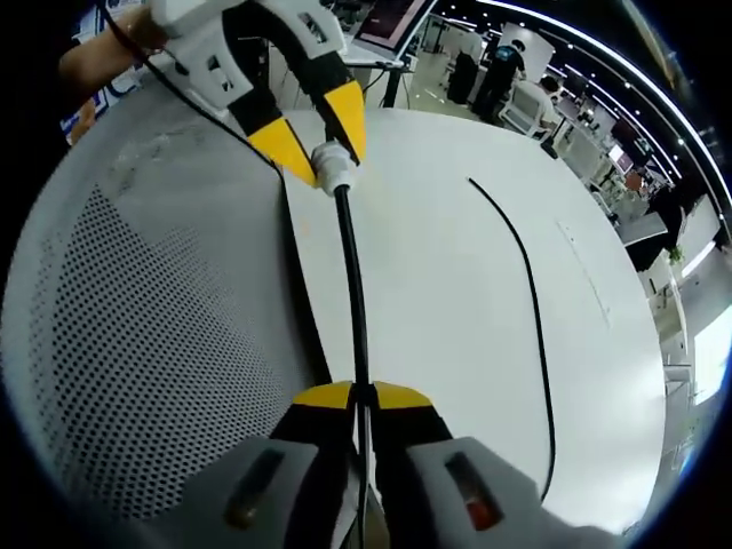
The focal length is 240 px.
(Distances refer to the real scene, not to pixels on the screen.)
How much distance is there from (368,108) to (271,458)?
672 millimetres

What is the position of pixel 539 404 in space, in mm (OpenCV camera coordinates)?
(228, 168, 226)

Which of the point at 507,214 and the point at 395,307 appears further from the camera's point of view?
the point at 507,214

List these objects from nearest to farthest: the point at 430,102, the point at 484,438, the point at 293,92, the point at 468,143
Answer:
the point at 484,438
the point at 468,143
the point at 293,92
the point at 430,102

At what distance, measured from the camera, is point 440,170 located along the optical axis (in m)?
0.410

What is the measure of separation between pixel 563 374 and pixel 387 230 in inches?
13.60

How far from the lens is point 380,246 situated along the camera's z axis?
11.74 inches

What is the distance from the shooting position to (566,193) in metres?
0.545

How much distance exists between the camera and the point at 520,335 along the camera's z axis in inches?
10.68

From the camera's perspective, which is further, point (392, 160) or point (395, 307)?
point (392, 160)

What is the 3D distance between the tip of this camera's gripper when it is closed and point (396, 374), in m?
0.110

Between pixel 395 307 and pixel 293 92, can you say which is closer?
pixel 395 307

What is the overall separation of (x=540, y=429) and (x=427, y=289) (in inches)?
10.01

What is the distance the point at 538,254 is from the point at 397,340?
318mm

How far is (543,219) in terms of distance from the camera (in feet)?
1.376

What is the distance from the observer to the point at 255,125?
0.093 metres

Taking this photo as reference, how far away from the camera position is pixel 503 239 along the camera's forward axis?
0.352 m

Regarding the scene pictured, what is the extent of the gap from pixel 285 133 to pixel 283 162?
0.052ft

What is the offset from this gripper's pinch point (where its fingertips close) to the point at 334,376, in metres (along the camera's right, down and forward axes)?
(-0.035, 0.033, 0.089)

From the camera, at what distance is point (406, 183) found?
1.213ft

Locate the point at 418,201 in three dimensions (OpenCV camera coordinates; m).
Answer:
(0.078, -0.116, 0.352)

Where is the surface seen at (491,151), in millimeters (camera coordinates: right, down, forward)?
(333, -338, 521)

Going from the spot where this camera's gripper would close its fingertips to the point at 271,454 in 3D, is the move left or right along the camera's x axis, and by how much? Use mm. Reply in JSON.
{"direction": "left", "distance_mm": 29}

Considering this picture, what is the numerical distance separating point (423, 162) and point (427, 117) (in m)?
0.268

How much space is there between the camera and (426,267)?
0.295 meters

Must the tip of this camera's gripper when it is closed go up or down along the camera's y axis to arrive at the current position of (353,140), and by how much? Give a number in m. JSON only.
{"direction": "up", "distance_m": 0.137}

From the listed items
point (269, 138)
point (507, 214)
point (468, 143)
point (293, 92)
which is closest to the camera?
point (269, 138)
